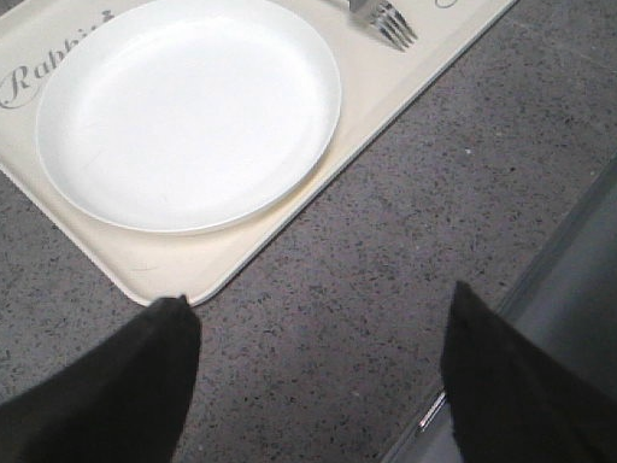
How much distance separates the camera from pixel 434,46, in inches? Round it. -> 15 inches
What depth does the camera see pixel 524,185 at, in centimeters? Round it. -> 33 centimeters
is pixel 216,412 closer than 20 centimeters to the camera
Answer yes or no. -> no
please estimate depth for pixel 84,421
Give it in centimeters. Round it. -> 8 centimeters
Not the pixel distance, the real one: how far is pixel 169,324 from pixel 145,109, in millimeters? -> 299 millimeters
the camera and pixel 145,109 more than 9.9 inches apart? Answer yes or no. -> yes
